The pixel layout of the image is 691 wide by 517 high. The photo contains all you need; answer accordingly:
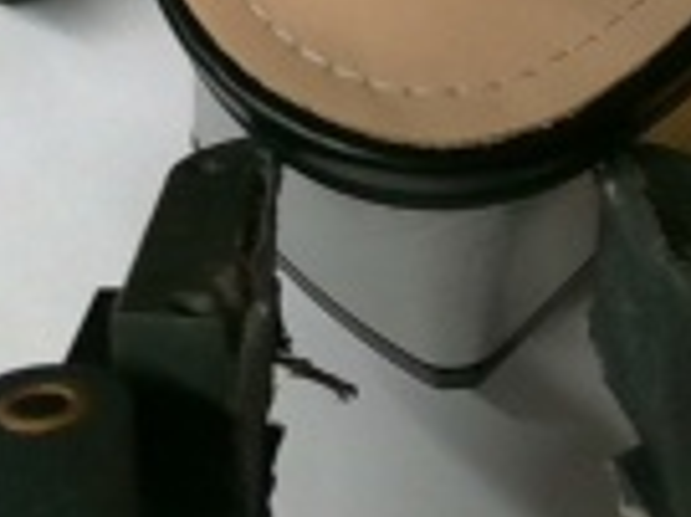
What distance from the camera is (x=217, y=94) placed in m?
0.09

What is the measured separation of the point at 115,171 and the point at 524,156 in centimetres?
9.4

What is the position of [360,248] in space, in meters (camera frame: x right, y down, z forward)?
(0.001, -0.001, 0.107)

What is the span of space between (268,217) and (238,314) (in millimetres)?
15

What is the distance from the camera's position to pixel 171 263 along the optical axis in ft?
0.25

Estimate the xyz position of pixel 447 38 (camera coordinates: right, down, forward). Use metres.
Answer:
(0.008, -0.017, 0.085)

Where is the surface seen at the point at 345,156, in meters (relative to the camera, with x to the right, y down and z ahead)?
(0.000, -0.008, 0.083)

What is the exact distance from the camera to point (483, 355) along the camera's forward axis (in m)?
0.14

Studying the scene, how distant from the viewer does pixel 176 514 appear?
0.238 feet

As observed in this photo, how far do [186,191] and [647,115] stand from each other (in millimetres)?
36

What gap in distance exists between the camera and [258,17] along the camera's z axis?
8.6 centimetres

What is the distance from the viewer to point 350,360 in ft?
0.49

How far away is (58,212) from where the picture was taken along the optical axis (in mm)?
163

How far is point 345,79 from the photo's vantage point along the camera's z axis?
0.275 feet

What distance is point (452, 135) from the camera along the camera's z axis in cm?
8.2

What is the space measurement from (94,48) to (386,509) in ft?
0.27
